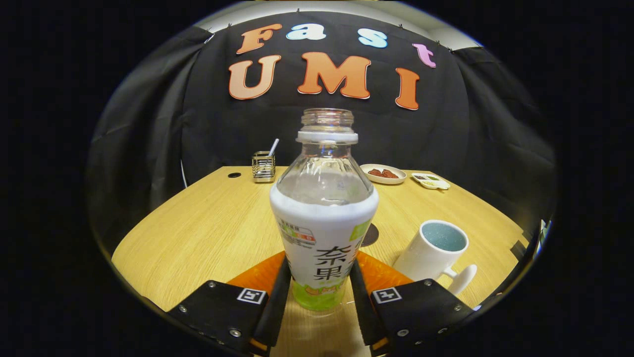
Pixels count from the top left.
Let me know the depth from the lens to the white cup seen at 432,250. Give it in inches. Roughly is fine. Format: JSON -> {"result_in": 5}
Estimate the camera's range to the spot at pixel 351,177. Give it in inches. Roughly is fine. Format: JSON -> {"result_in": 3}
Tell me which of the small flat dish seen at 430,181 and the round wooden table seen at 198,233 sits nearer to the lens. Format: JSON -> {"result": "round wooden table"}
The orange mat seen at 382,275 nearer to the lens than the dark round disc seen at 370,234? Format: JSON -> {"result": true}
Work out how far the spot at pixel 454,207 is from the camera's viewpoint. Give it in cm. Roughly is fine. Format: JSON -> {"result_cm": 36}
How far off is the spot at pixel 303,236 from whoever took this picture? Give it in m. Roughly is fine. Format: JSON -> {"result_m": 0.08}
